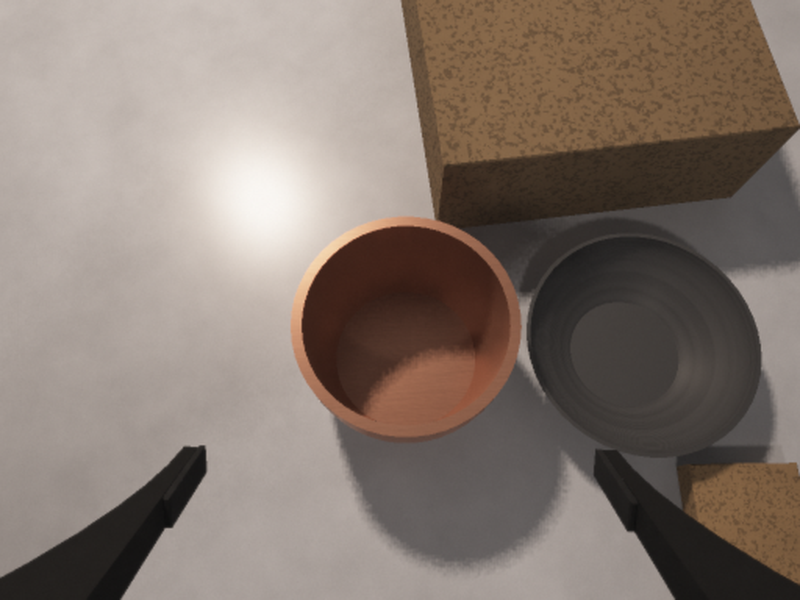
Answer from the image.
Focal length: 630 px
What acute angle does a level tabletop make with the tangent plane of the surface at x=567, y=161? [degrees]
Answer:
90°
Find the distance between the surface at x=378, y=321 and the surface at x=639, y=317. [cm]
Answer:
15 centimetres
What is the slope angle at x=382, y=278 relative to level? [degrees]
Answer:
77°
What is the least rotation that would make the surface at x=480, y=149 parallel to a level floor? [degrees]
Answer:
0°
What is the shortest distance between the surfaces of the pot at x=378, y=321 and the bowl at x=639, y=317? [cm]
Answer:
1 centimetre
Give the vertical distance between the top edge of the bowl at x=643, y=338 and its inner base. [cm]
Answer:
3 centimetres
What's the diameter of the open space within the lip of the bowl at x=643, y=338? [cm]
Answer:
11 centimetres
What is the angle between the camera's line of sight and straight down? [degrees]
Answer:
20°
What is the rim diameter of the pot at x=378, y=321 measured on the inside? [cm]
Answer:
10 centimetres
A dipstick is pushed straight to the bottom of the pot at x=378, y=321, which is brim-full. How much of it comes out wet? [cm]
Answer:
7 centimetres
